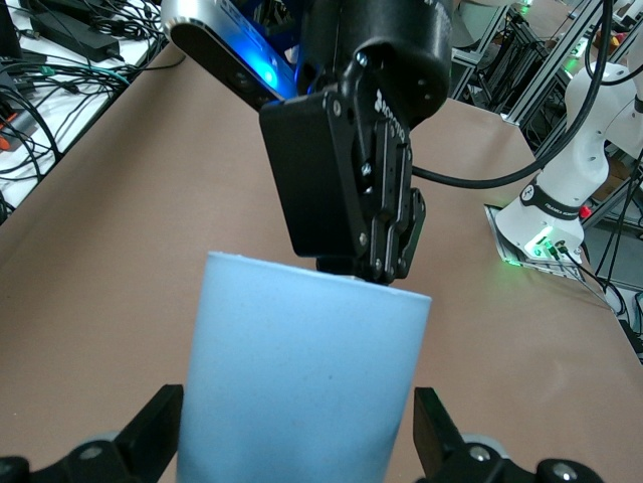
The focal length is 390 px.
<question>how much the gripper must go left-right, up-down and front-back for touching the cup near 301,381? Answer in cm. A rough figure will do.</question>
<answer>Approximately 0 cm to the right, 2 cm up and 4 cm back.</answer>
